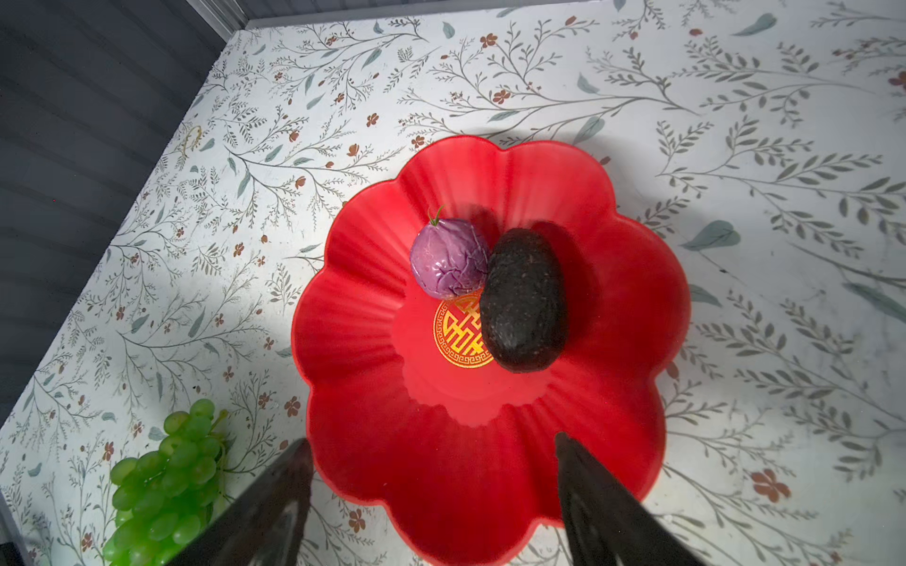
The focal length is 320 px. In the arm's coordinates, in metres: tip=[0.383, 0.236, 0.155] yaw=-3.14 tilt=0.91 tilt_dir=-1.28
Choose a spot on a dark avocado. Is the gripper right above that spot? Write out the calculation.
Dark avocado: pixel (524, 298)
Spot straight below the gripper: (503, 434)
Offset right in the picture: about 0.025 m
Offset up in the picture: about 0.070 m
Picture right, in the arm's axes = (cos(yaw), sin(yaw)) = (cos(-3.14), sin(-3.14)) = (-1.000, -0.002)
Picture up, in the arm's axes = (-sin(yaw), cos(yaw)) = (0.002, -1.000)
Move = offset right * picture right + offset up * picture up = 0.025 * (-1.000, -0.002) + 0.070 * (0.002, -1.000) = (-0.025, -0.070) m
Target = tip + move = (0.383, 0.236) + (-0.025, -0.070) = (0.358, 0.166) m
Distance to move = sqrt((-0.025)^2 + (-0.070)^2) = 0.074 m
Lined up (within 0.02 m)? 0.074 >= 0.02, so no
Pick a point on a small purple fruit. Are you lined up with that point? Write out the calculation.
Small purple fruit: pixel (448, 260)
Spot straight below the gripper: (503, 434)
Offset right in the picture: about -0.021 m
Offset up in the picture: about 0.102 m
Picture right, in the arm's axes = (cos(yaw), sin(yaw)) = (cos(-3.14), sin(-3.14)) = (-1.000, -0.002)
Picture up, in the arm's axes = (-sin(yaw), cos(yaw)) = (0.002, -1.000)
Move = offset right * picture right + offset up * picture up = -0.021 * (-1.000, -0.002) + 0.102 * (0.002, -1.000) = (0.021, -0.102) m
Target = tip + move = (0.383, 0.236) + (0.021, -0.102) = (0.404, 0.134) m
Distance to move = sqrt(0.021^2 + (-0.102)^2) = 0.104 m
Lined up (within 0.02 m)? 0.104 >= 0.02, so no
